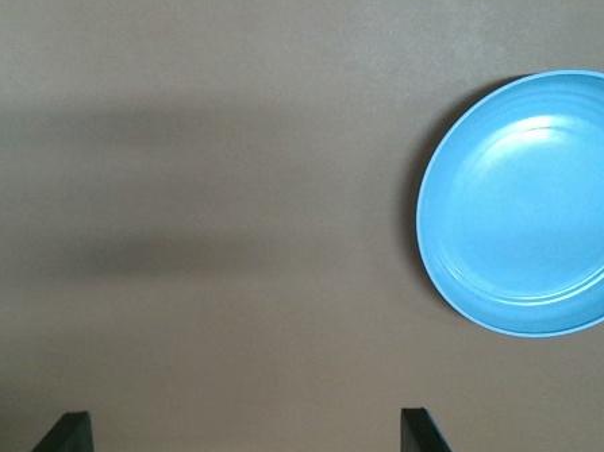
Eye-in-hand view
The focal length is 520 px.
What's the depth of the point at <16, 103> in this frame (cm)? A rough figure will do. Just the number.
37

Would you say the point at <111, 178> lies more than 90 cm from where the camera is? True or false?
false

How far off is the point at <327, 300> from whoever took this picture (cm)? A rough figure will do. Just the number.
42

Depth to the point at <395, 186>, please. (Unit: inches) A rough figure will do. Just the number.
16

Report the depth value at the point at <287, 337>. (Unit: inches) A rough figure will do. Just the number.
17

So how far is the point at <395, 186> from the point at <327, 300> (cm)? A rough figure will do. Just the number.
10

